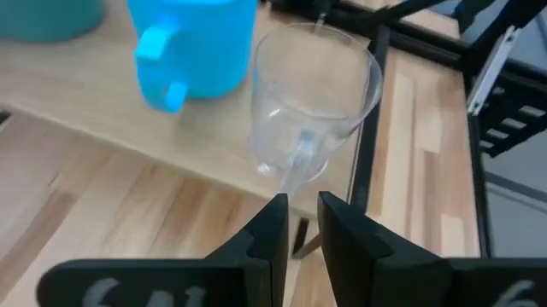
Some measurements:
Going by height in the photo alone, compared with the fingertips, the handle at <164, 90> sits higher.
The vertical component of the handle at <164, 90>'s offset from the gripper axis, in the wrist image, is 3.5 centimetres up.
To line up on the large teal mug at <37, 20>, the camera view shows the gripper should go up.
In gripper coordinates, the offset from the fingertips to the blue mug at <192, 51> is 6.2 centimetres to the left, 5.8 centimetres up and 8.6 centimetres forward.
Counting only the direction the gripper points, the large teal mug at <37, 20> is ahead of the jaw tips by 14.1 centimetres.
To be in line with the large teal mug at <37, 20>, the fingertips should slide 19.8 centimetres to the left.
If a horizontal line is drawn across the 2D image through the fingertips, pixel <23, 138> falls above it.
